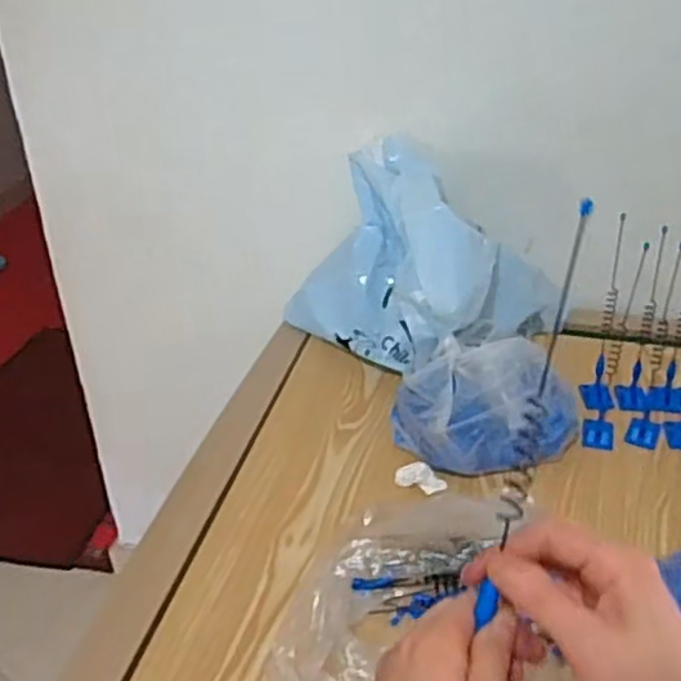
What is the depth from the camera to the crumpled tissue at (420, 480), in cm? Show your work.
Edges: (395, 471), (447, 488)
True size parallel to the image plane ≈ 5.6 cm
Size in pixels = √((447 − 395)² + (488 − 471)²) = 55 px
Focal length ≈ 800 px
Depth = focal length × true size / size in pixels = 800 × 5.6 / 55 = 81.5 cm
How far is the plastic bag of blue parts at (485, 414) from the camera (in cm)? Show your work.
Edges: (391, 407), (581, 407)
True size parallel to the image plane ≈ 20.2 cm
Size in pixels = 581 − 391 = 190 px
Depth = focal length × true size / size in pixels = 800 × 20.2 / 190 = 85.1 cm
